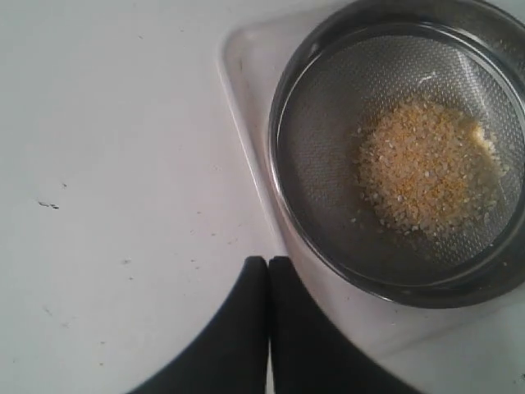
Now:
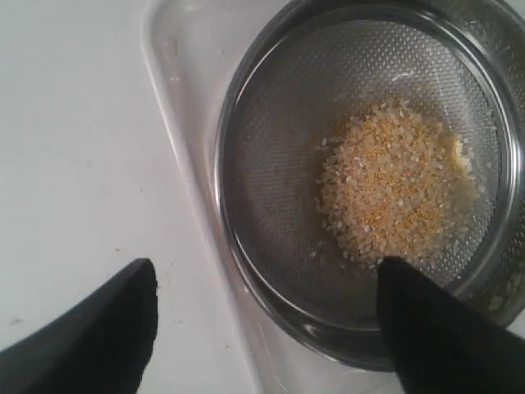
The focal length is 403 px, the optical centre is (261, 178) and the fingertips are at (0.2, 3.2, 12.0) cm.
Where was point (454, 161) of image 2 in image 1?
[475, 141]
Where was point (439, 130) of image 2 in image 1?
[460, 117]
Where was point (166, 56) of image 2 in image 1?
[234, 71]
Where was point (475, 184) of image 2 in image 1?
[500, 163]
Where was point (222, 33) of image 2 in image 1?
[275, 53]
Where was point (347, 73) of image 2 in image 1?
[376, 77]
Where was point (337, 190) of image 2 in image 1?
[372, 167]
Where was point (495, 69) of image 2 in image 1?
[508, 66]
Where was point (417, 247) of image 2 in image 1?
[447, 215]
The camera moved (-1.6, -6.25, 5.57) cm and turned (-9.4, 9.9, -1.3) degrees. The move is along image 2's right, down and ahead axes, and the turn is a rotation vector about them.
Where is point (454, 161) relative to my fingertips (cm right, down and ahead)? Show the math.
Same point in image 1: (475, 141)
Lens distortion: small
Without the rotation = (475, 141) rotated by (9.4, -9.9, 1.3) degrees = (398, 82)
Disparity in y = 82 - 161 = -79 px
Pixels from centre = 82 - 178 = -96 px
Depth = (focal length * move down - pixels from centre * move ahead) / disparity = (403 * (-6.25) - (-96) * 5.57) / (-79) = (-2518.75 - (-534.72)) / (-79) = -1984.03 / (-79) = 25.1 cm
Right of the camera = (x - centre x) * depth / focal length = (454 - 261) * 25.1 / 403 = 12.0 cm
Down from the camera = (y - centre y) * depth / focal length = (161 - 178) * 25.1 / 403 = -1.1 cm
Offset = (right, down, depth) - fingertips = (12.0, -1.1, 25.1) - (0.2, 3.2, 12.0) = (11.8, -4.3, 13.1) cm
Between the fingers? no
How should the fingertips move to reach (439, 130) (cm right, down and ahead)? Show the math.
Same point in image 1: (460, 117)
Lens distortion: small
Without the rotation = (460, 117) rotated by (9.4, -9.9, 1.3) degrees = (387, 57)
Disparity in y = 57 - 130 = -73 px
Pixels from centre = 57 - 178 = -121 px
Depth = (focal length * move down - pixels from centre * move ahead) / disparity = (403 * (-6.25) - (-121) * 5.57) / (-73) = (-2518.75 - (-673.97)) / (-73) = -1844.78 / (-73) = 25.3 cm
Right of the camera = (x - centre x) * depth / focal length = (439 - 261) * 25.3 / 403 = 11.2 cm
Down from the camera = (y - centre y) * depth / focal length = (130 - 178) * 25.3 / 403 = -3.0 cm
Offset = (right, down, depth) - fingertips = (11.2, -3.0, 25.3) - (0.2, 3.2, 12.0) = (11.0, -6.2, 13.3) cm
Between the fingers? no
